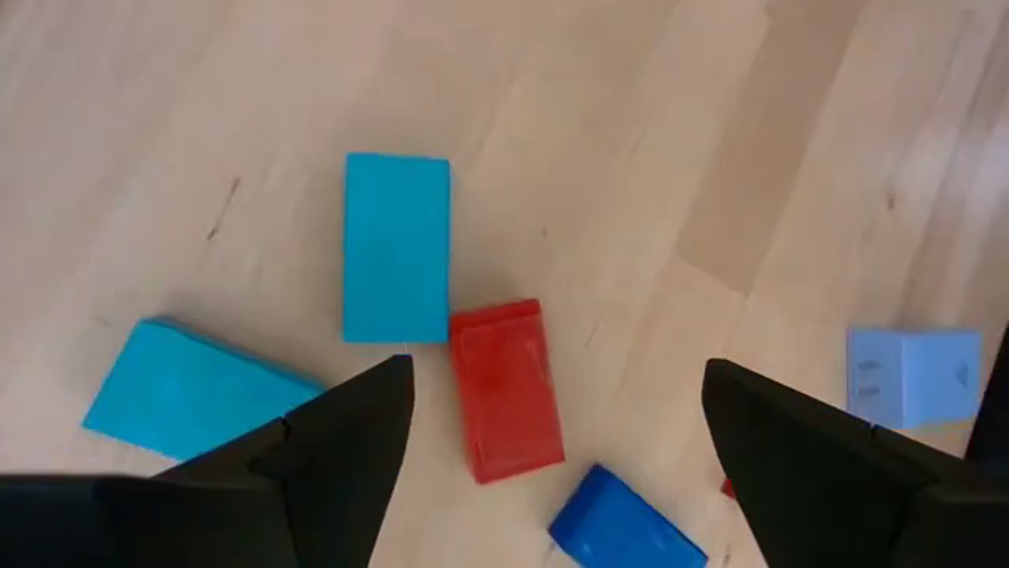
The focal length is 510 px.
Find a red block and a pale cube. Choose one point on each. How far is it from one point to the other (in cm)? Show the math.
Red block: at (505, 392), depth ≈ 18.6 cm
Pale cube: at (912, 376), depth ≈ 23.9 cm
Difference in the image plane ≈ 19.2 cm
Depth difference = 23.9 - 18.6 = 5.3 cm
Distance = √(difference in the image plane² + depth difference²) = √(19.2² + 5.3²) = 19.9 cm
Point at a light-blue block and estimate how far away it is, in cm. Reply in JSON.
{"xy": [396, 246], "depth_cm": 17.2}
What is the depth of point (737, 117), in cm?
23.8
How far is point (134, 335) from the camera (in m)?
0.148
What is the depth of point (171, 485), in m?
0.043
